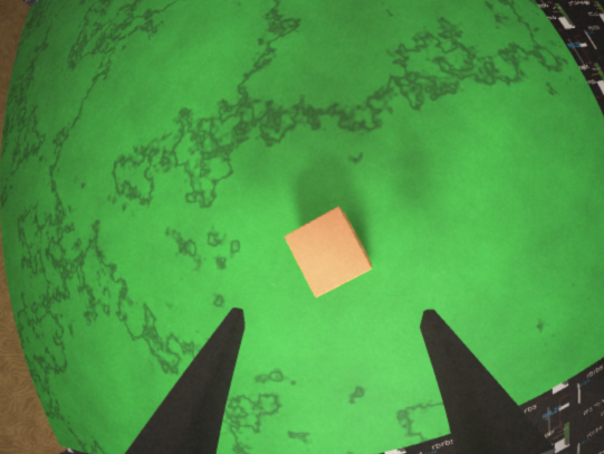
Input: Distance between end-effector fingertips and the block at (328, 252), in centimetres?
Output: 5.2
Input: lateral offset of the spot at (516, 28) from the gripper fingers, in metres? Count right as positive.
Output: 0.194
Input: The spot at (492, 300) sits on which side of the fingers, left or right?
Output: right
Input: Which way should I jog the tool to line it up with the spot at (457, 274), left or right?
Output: right
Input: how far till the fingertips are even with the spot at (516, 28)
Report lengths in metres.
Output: 0.161
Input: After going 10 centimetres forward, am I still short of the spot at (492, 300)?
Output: no
